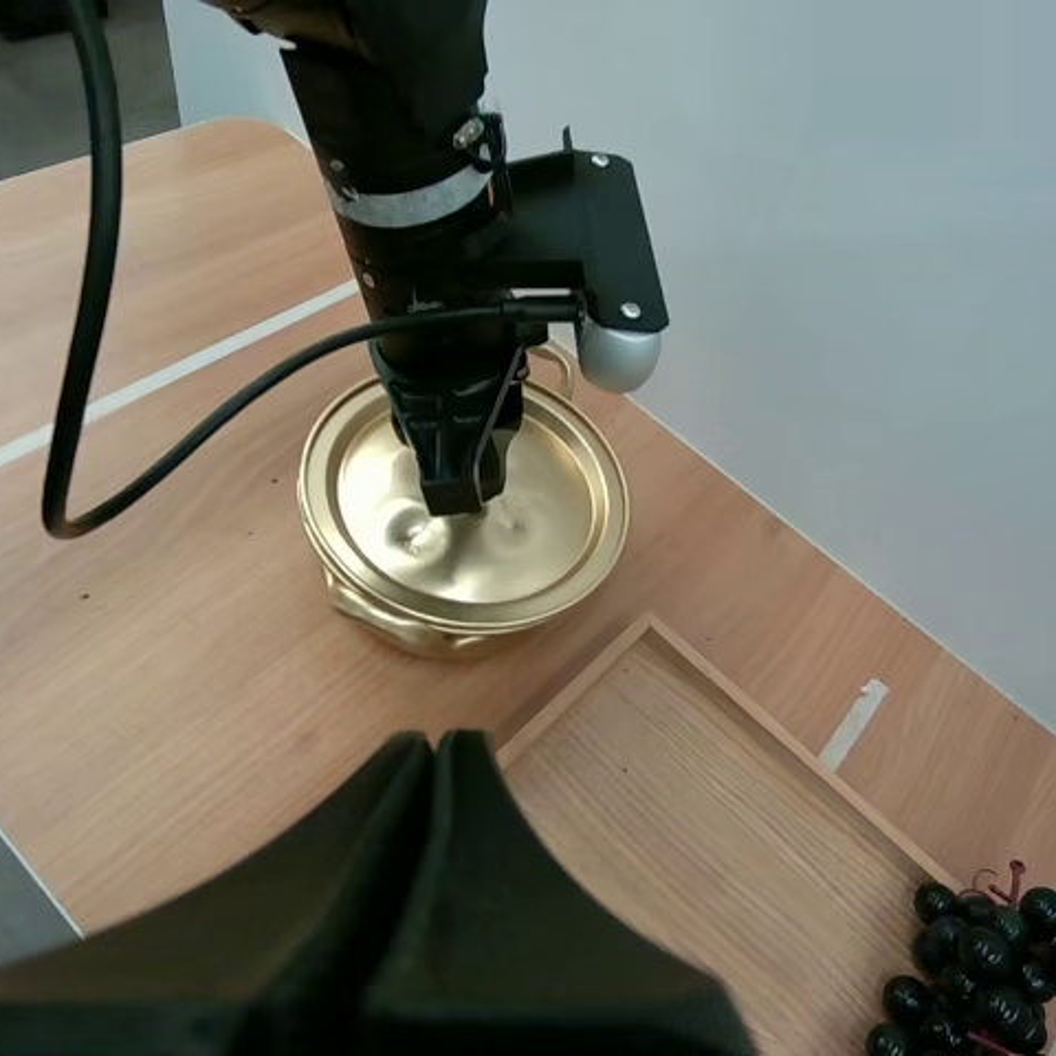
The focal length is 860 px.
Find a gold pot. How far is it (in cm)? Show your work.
Position in the image: (445, 584)
Endpoints: (301, 514), (627, 523)
Apparent span = √((627 − 301)² + (523 − 514)²) = 326 px
True span ≈ 16.4 cm
Distance = focal length × true span ÷ apparent span = 860 × 16.4 ÷ 326 = 43.3 cm
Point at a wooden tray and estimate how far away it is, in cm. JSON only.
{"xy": [658, 782], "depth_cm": 43.8}
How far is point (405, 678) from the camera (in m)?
0.449
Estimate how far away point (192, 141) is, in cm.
66.9
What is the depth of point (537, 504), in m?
0.445
